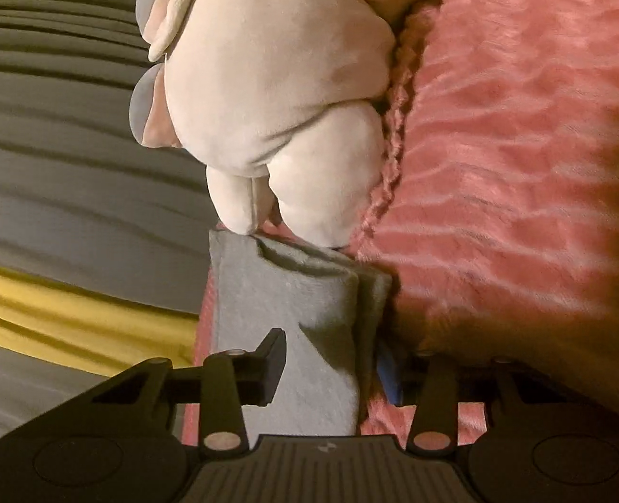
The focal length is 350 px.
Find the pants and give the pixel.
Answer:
[294,312]

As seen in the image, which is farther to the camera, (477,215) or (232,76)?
(232,76)

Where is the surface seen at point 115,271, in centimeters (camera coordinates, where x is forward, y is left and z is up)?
(112.5, 67.9, -6.9)

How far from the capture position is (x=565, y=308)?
0.296ft

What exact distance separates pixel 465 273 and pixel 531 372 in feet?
0.205

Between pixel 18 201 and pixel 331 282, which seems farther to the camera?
pixel 18 201

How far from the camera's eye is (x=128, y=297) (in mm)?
1142

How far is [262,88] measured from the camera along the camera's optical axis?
0.568 ft

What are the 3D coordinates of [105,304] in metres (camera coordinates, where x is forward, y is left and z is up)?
(1.119, 0.725, -0.186)

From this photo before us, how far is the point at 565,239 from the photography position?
94mm

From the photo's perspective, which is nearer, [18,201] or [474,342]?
[474,342]

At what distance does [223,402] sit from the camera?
0.070m

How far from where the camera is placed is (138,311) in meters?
1.161

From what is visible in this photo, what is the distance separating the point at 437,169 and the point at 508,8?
0.300ft

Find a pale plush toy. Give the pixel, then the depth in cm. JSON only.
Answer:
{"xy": [274, 88], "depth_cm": 17.3}

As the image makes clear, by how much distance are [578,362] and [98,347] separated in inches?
54.40

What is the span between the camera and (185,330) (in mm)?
1222

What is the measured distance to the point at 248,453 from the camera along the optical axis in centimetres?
5.6

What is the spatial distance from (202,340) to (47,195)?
3.113ft
